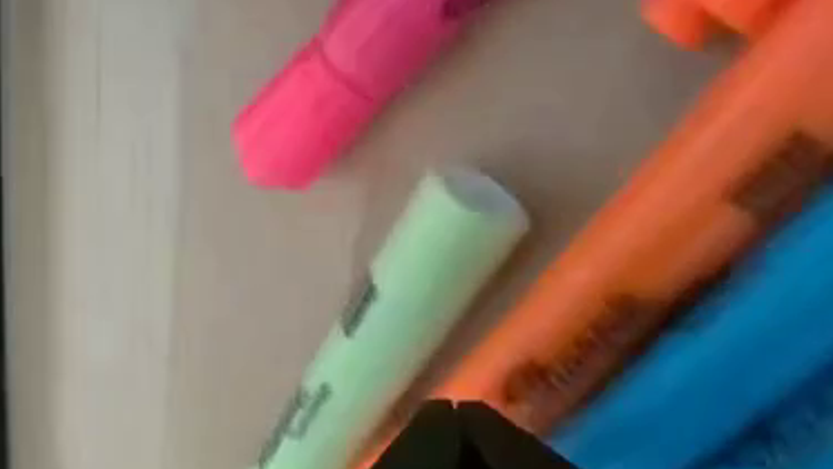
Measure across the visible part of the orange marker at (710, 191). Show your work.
True size: about 1.7 cm
Endpoints: (664, 145), (757, 238)
Size in the image = sqrt((757 - 664)^2 + (238 - 145)^2) = 132 px
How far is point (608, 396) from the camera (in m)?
0.104
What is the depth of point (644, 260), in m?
0.095
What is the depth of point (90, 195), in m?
0.170
